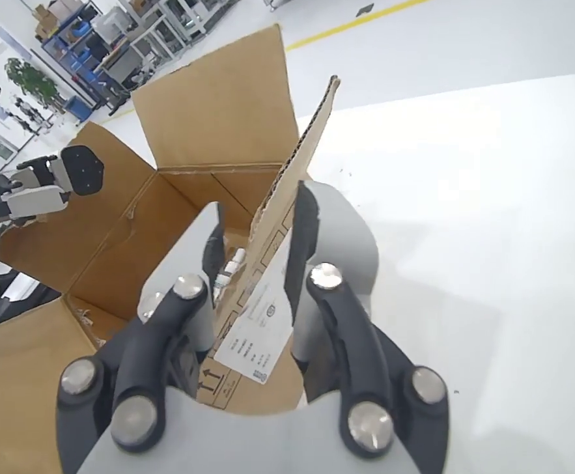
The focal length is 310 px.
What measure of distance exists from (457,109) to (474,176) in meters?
0.124

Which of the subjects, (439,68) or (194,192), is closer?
(194,192)

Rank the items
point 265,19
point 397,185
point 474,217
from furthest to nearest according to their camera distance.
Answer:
1. point 265,19
2. point 397,185
3. point 474,217

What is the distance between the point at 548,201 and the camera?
12.16 inches

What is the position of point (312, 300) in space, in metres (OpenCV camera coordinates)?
(0.006, 0.016, 0.082)

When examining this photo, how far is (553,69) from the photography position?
3.529 ft

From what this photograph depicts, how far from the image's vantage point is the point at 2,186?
24.5cm

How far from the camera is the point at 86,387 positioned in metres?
0.063

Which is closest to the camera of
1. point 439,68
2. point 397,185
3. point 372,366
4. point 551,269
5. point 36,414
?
point 372,366

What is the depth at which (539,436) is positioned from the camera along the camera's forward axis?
23.5 cm

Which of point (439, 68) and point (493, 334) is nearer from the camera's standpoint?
point (493, 334)

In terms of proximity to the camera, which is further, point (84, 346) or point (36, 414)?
point (84, 346)

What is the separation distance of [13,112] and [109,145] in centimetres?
663.6

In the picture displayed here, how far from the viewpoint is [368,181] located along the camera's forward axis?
446 mm

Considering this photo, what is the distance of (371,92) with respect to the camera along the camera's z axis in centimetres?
154.7

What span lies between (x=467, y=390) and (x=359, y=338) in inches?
10.21

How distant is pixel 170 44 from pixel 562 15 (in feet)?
16.121

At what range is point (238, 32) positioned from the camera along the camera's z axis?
345.6 cm

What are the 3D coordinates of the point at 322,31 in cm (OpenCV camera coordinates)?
(25.7, -155.8, 224.0)

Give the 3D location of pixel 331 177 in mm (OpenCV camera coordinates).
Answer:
(64, -93, 490)

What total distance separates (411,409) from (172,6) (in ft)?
18.073

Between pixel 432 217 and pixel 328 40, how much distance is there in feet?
7.262

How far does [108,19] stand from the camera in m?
4.178
